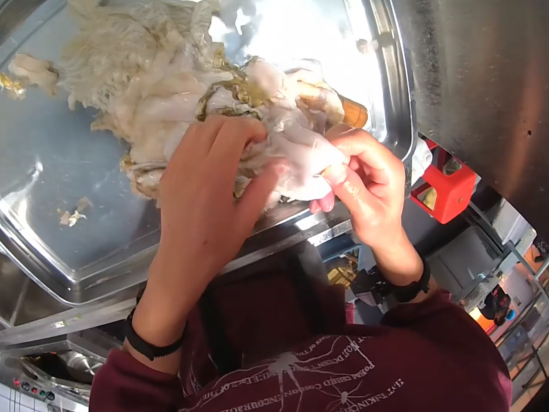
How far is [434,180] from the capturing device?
49.13 inches

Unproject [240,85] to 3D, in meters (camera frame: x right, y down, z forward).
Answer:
(-0.028, -0.107, 0.208)

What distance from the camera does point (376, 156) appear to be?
0.18m

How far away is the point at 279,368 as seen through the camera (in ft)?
0.80

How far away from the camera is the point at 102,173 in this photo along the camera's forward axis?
0.24 meters

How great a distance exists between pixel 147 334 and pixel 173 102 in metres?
0.22

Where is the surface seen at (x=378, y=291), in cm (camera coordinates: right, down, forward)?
(14.4, 11.6, 31.4)

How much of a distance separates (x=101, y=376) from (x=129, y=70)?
31.6 centimetres

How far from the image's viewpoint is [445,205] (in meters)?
1.23

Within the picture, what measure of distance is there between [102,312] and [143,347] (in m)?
0.27

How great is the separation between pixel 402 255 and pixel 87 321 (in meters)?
0.57

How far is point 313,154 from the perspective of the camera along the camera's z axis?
0.555 ft

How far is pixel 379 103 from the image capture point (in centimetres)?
29.1

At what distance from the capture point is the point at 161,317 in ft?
0.62

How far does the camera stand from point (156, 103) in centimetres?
20.4

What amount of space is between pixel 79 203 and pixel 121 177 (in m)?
0.07

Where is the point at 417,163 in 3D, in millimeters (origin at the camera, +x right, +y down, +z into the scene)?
(656, -184, 1026)

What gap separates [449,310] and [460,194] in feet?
4.33
